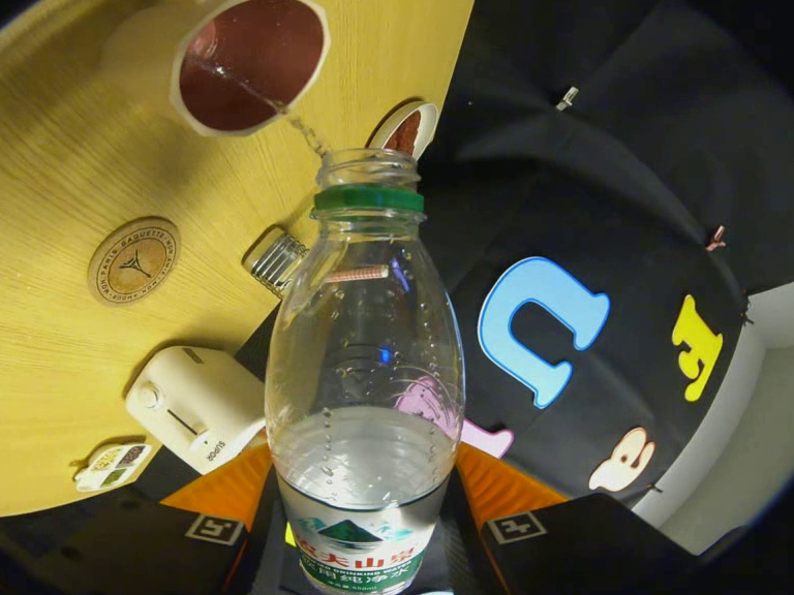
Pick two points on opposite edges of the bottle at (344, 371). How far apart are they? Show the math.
True size: about 5.9 cm
Opposite edges: (267, 367), (463, 379)
Apparent size = sqrt((463 - 267)^2 + (379 - 367)^2) = 196 px
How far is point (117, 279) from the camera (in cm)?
23.2
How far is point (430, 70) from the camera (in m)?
0.45
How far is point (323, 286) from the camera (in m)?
0.09
